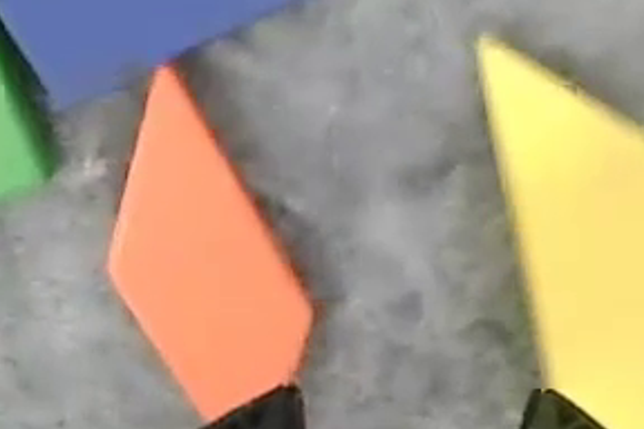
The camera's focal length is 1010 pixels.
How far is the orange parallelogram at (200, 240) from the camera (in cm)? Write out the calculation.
Physical span ~ 2.7 cm
Endpoints: (118, 291), (257, 206)
Apparent span = sqrt((257 - 118)**2 + (291 - 206)**2) = 163 px
Distance from the camera = focal length * physical span / apparent span = 1010 * 2.7 / 163 = 16.7 cm
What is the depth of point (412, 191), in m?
0.173
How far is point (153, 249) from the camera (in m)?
0.162
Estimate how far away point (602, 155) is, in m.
0.165
